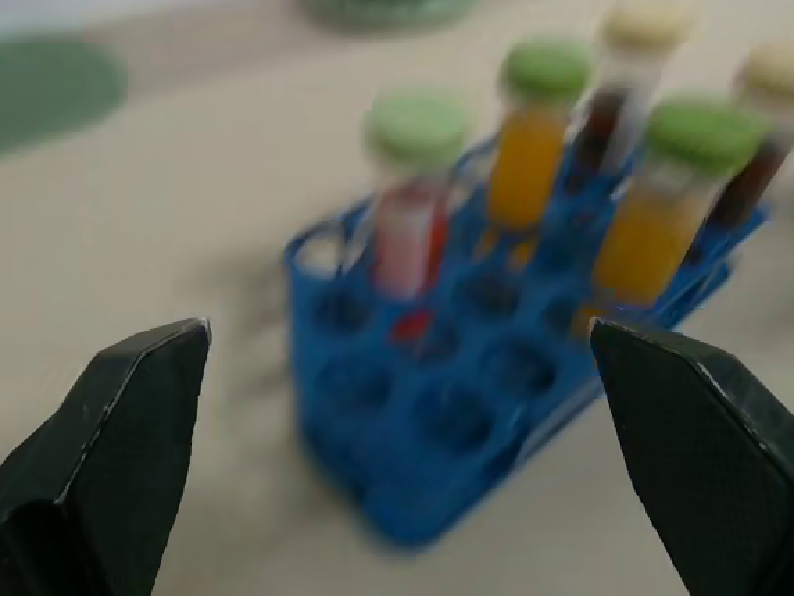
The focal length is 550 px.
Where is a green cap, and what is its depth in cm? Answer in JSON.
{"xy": [548, 71], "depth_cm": 20.9}
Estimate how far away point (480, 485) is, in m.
0.207
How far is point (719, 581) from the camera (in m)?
0.068
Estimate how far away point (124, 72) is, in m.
0.498
